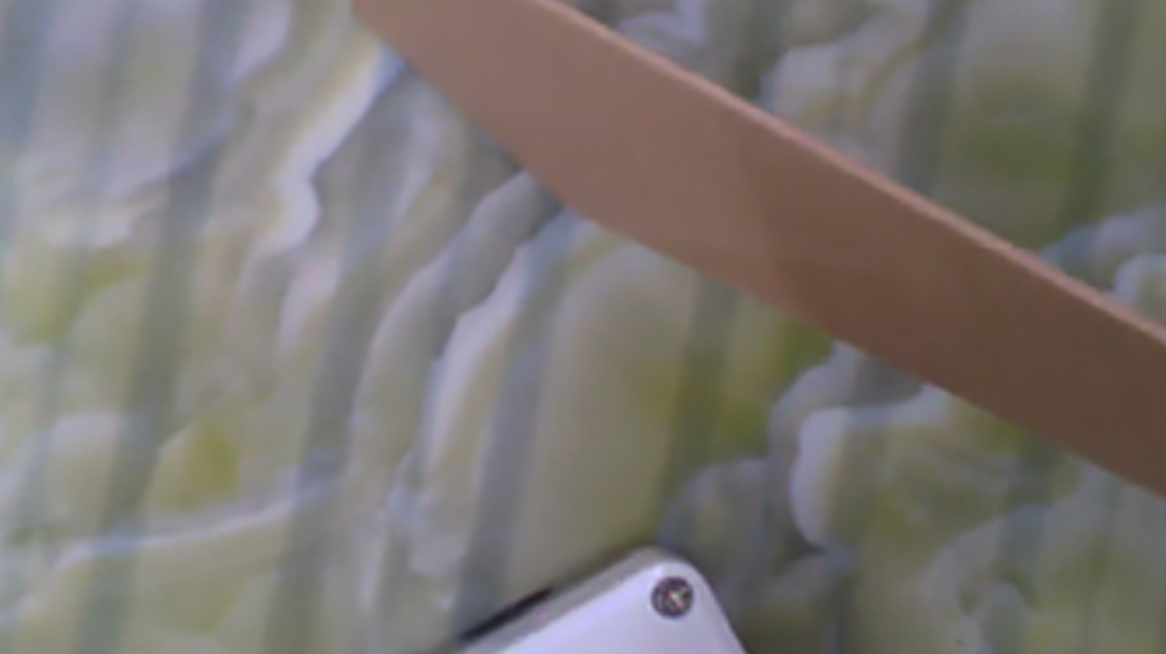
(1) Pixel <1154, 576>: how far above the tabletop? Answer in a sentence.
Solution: It's 0.000 metres up.
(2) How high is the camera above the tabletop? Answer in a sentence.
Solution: It's 0.354 metres up.
